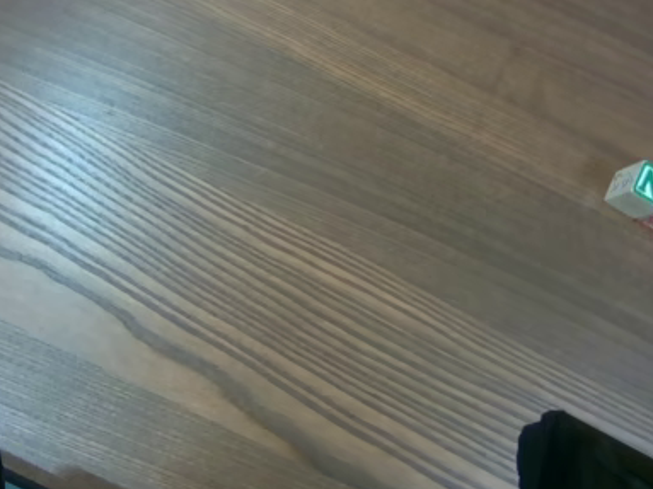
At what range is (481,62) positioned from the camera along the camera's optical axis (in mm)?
464

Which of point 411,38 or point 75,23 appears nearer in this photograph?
point 75,23

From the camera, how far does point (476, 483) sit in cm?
40.1

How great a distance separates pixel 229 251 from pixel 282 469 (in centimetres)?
15.6

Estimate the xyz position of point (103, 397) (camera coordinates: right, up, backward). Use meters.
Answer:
(-0.152, -0.105, -0.362)

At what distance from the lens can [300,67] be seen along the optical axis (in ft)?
1.420

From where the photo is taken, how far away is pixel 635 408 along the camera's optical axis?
0.434 m

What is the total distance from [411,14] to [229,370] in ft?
1.042

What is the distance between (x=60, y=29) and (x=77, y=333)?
230mm

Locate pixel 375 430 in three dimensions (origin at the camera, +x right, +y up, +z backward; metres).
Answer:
(0.034, -0.131, -0.394)

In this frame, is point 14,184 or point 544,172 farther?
point 544,172

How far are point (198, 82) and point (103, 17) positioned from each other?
0.090 metres

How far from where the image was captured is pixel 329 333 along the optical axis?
0.400m

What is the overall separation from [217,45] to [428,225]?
214mm

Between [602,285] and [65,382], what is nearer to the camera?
[65,382]

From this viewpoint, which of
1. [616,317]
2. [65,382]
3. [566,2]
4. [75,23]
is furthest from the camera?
[566,2]

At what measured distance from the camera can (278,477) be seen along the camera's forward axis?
376 millimetres

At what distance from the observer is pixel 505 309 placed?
0.429 m

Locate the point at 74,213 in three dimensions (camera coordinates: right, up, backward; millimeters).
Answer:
(-181, 22, -379)

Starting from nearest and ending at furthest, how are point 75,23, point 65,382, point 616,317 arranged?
point 65,382 < point 75,23 < point 616,317

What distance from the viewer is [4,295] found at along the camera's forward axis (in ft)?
1.183

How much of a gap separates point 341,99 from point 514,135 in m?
0.141

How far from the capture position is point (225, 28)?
427 millimetres
